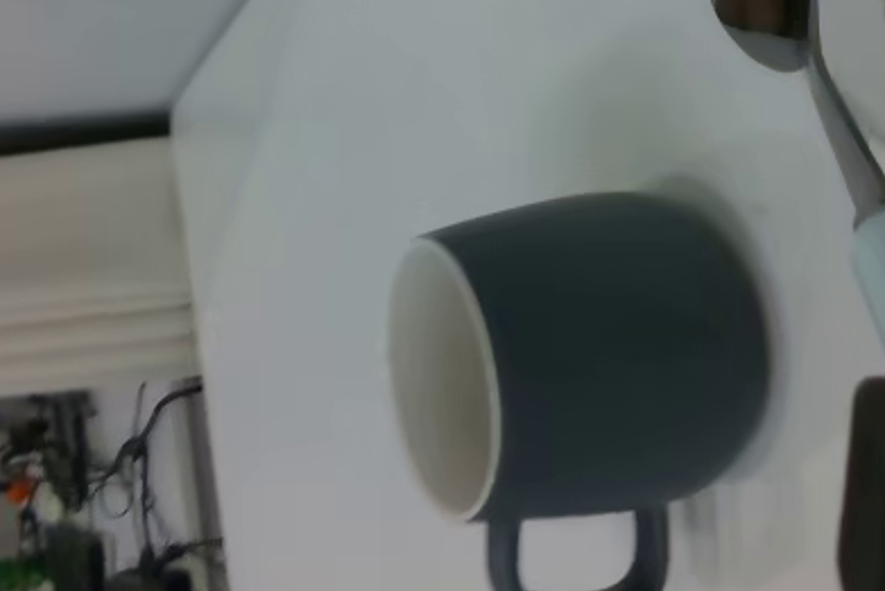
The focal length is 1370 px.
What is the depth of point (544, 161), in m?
0.491
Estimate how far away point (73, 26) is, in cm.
80.3
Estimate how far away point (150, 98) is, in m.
0.952
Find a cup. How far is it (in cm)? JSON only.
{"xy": [578, 338], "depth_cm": 35.3}
